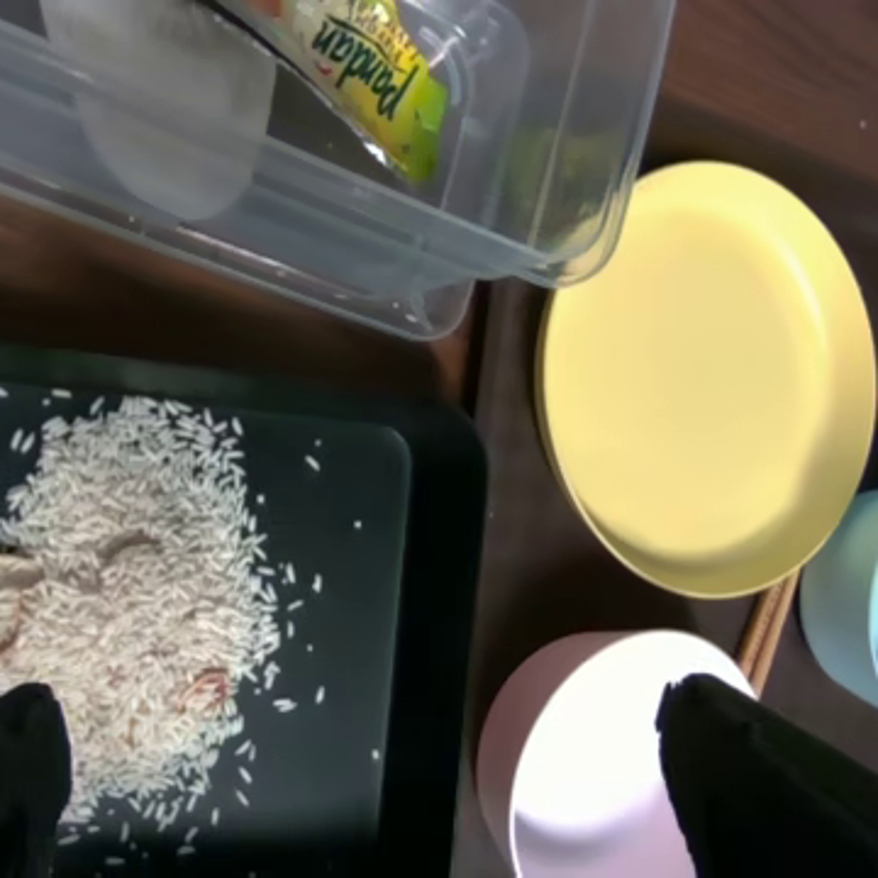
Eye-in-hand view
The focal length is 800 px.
<question>How far must I push the gripper forward so the fingertips line up with the rice at pixel 120,608?</question>
<answer>13.4 centimeters.</answer>
<question>how far left-right is the rice at pixel 120,608 relative to the hand</question>
<answer>Left 7.5 centimeters.</answer>
